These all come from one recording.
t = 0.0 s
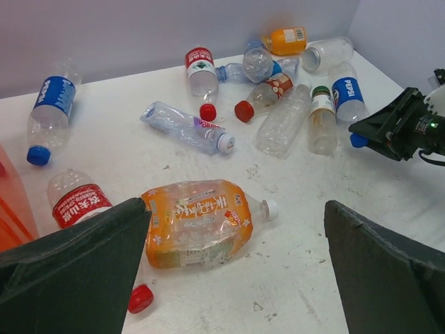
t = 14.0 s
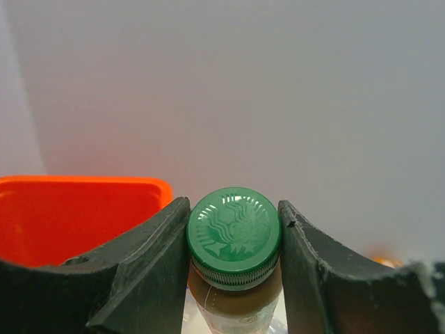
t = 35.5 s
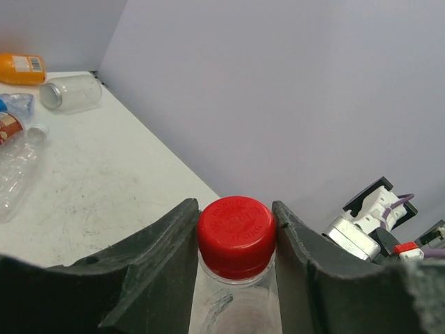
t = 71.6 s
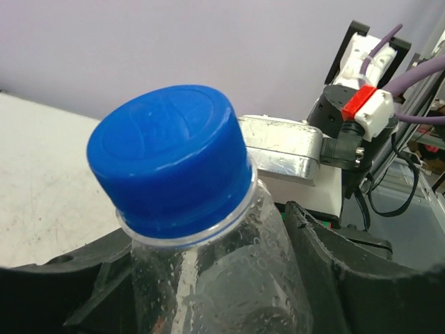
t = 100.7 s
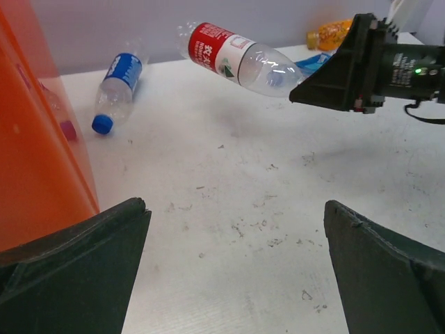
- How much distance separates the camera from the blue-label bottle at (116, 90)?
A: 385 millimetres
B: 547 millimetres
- B: 547 millimetres
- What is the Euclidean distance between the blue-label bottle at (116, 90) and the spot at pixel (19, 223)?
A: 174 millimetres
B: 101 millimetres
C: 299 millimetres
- C: 299 millimetres
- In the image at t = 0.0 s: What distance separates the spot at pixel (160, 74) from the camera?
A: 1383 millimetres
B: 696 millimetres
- B: 696 millimetres
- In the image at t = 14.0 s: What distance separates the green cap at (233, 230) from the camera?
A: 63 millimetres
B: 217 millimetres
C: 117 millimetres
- C: 117 millimetres
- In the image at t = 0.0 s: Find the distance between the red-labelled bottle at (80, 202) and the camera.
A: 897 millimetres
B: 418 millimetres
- B: 418 millimetres
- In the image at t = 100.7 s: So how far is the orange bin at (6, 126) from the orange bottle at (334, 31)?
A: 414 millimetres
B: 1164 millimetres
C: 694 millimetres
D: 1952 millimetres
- C: 694 millimetres
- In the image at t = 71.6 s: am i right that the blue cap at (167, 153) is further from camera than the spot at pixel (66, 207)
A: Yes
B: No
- B: No
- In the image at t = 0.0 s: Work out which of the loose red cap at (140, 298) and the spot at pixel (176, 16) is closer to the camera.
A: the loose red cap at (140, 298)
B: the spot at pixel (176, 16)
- A: the loose red cap at (140, 298)
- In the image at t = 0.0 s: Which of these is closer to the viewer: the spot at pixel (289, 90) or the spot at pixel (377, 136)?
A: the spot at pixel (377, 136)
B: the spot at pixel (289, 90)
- A: the spot at pixel (377, 136)
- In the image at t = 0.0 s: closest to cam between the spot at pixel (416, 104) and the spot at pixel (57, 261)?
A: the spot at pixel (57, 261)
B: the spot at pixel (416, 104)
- A: the spot at pixel (57, 261)
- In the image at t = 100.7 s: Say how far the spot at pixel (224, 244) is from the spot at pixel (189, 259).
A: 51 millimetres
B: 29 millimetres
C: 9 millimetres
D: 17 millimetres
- A: 51 millimetres
